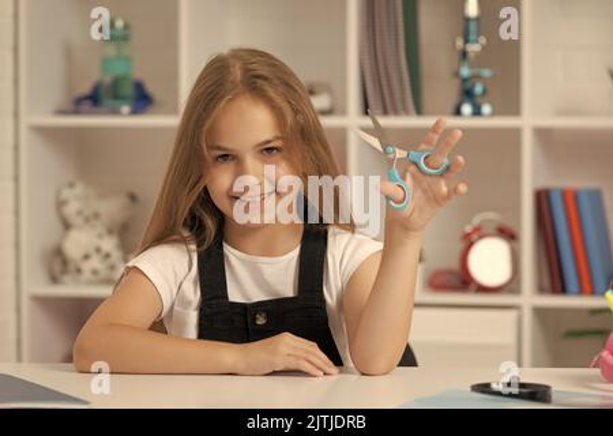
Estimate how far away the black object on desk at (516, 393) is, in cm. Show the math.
Endpoints: (471, 384), (552, 395)
Real size ≈ 8.8 cm
Size in pixels = √((552 - 471)² + (395 - 384)²) = 82 px
Focal length ≈ 1650 px
Depth = focal length · real size / size in pixels = 1650 · 8.8 / 82 = 177.1 cm
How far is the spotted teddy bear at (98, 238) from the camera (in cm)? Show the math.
Endpoints: (75, 179), (75, 284)
Real size ≈ 23.0 cm
Size in pixels = 284 - 179 = 105 px
Depth = focal length · real size / size in pixels = 1650 · 23.0 / 105 = 361.4 cm
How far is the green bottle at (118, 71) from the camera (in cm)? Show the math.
Endpoints: (117, 17), (117, 111)
Real size ≈ 20.6 cm
Size in pixels = 111 - 17 = 94 px
Depth = focal length · real size / size in pixels = 1650 · 20.6 / 94 = 361.6 cm
